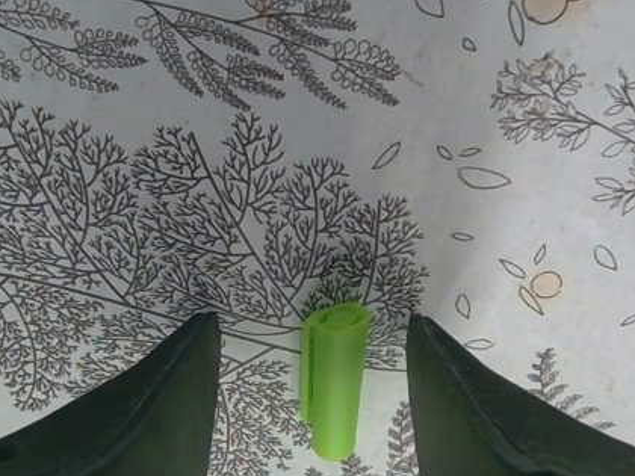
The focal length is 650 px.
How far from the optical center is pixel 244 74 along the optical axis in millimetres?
124

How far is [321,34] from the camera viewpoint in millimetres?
120

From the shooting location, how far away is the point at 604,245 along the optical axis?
0.468ft

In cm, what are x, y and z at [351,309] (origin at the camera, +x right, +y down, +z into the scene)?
(0.8, 1.6, 14.5)

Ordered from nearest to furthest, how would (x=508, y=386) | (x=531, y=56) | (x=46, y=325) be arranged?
(x=508, y=386) → (x=531, y=56) → (x=46, y=325)

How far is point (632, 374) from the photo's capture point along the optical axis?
0.161 m

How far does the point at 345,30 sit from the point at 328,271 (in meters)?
0.052

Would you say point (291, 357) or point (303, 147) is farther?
point (291, 357)

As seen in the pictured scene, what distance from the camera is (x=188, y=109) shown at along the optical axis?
0.415 ft

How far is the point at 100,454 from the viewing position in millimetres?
72

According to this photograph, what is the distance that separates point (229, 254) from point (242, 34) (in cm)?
4.7

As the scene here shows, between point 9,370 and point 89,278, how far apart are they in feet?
0.115

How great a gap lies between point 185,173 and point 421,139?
0.048 m

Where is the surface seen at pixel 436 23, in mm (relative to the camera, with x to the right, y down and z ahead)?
(22, -40, 120)

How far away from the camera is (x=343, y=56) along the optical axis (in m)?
0.122

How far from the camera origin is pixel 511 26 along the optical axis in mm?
120

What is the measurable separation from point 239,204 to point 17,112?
4.6cm

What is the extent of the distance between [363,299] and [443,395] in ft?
0.161

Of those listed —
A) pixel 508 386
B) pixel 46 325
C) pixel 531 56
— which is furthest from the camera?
pixel 46 325

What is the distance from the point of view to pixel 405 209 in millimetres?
138

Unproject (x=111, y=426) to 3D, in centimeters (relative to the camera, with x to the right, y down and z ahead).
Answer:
(-2.6, 2.4, 8.3)

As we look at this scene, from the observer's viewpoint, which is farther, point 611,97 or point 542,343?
point 542,343

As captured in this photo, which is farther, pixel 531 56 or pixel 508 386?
pixel 531 56
